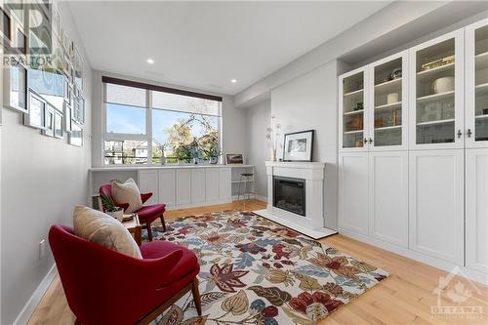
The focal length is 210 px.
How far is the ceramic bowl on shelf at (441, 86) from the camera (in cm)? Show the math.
Edges: (431, 85), (454, 85)
True span ≈ 23.3 cm
Span in the image = 454 - 431 = 23 px
Depth = focal length · true span / span in the image = 210 · 23.3 / 23 = 212.7 cm
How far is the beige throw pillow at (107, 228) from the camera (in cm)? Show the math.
Edges: (73, 220), (138, 246)
True span ≈ 38.5 cm
Span in the image = √((138 - 73)² + (246 - 220)²) = 70 px
Depth = focal length · true span / span in the image = 210 · 38.5 / 70 = 115.5 cm
